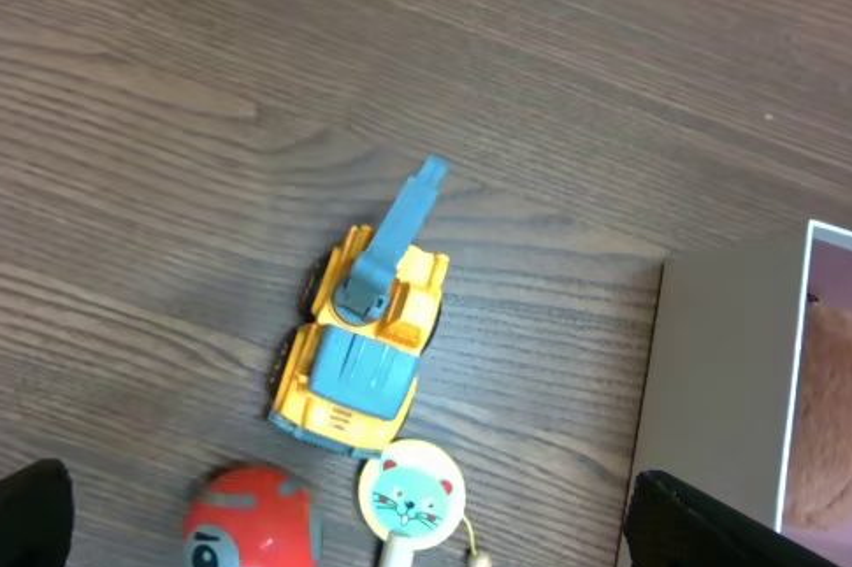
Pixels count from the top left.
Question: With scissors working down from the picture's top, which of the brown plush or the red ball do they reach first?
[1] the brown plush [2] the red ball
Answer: [1]

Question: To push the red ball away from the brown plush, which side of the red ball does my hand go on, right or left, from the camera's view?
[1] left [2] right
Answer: [2]

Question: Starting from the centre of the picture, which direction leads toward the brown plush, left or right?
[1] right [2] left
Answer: [1]

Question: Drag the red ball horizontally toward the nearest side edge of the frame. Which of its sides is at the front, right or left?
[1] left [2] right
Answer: [1]

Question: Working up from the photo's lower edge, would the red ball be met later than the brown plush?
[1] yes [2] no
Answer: [2]

